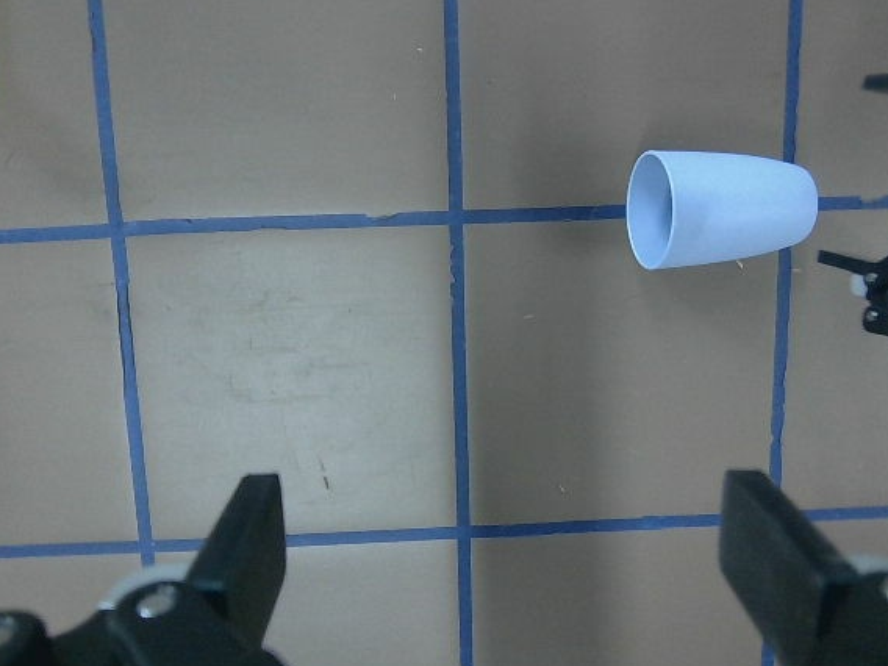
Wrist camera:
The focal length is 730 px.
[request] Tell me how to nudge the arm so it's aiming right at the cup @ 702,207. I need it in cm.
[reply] Adjust 13.7 cm to the right and 4.1 cm up.
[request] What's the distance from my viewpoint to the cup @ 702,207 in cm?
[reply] The camera is 44.6 cm from the cup @ 702,207.
